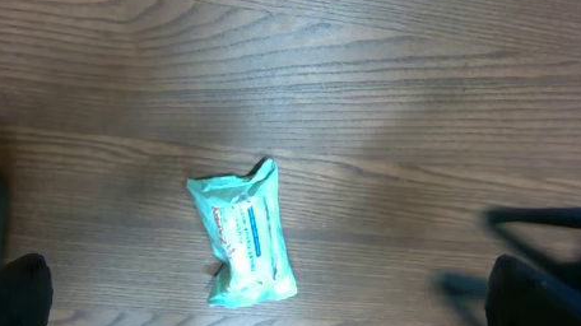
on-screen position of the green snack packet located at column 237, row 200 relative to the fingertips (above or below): Above.
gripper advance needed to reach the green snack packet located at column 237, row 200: 21.8 centimeters.
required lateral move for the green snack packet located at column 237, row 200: Left.
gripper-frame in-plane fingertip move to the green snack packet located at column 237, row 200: Left by 2.2 centimeters and down by 13.3 centimeters.
